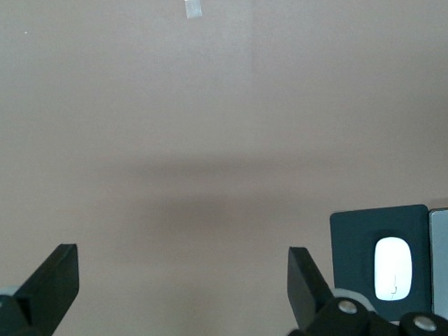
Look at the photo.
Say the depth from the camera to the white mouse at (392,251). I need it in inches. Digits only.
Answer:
22.9
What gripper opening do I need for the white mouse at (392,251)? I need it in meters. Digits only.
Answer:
0.059
